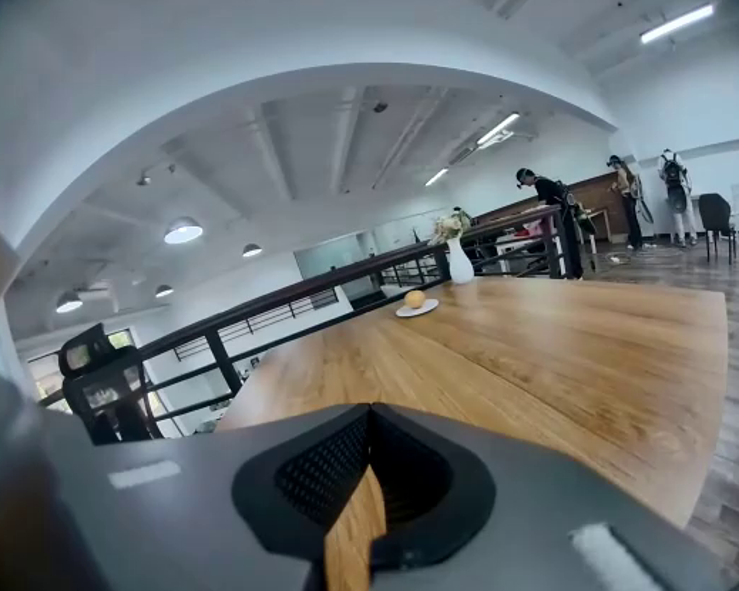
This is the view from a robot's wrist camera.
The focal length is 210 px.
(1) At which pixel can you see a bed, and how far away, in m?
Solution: I don't see any bed in this image.
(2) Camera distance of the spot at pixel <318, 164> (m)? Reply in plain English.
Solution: The depth at the spot at pixel <318, 164> is 4.76 meters.
